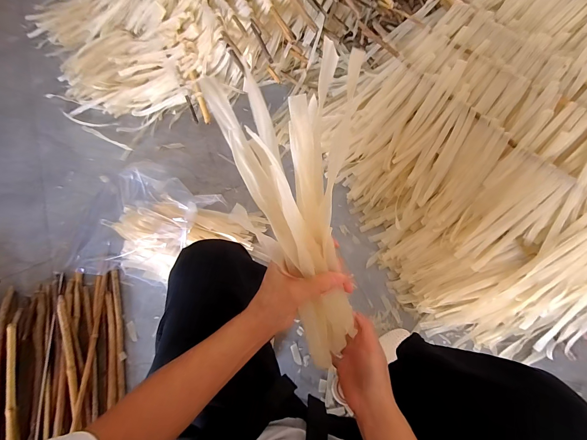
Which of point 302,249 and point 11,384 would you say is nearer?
point 302,249

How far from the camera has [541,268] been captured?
0.697 metres

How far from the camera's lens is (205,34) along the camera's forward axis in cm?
94.6

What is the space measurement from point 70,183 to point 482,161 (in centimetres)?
125.1

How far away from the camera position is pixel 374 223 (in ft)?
2.918

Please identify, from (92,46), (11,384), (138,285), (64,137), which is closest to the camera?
(11,384)

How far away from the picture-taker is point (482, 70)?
800 millimetres

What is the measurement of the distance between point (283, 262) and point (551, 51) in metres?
0.921

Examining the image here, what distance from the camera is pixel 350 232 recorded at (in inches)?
35.06

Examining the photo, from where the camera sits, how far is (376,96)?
92.1cm

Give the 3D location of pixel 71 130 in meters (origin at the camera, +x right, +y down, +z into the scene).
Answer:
(-0.770, -0.310, 1.021)

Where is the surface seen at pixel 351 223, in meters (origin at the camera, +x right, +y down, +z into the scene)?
(0.177, 0.011, 0.904)

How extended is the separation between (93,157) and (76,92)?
0.290 m

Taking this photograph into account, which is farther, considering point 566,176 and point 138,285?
point 138,285

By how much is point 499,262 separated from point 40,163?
1.402m

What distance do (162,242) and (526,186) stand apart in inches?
36.05

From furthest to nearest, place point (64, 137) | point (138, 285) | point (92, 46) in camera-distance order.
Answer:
point (92, 46), point (64, 137), point (138, 285)

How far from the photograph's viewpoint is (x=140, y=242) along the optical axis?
2.474 ft

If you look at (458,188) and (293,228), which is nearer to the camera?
(293,228)

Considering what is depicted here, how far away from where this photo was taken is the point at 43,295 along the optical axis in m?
0.799

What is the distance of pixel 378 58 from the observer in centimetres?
101.5

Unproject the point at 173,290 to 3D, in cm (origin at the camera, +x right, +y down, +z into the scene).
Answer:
(-16.5, 9.7, 40.3)

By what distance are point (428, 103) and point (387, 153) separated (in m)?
0.172
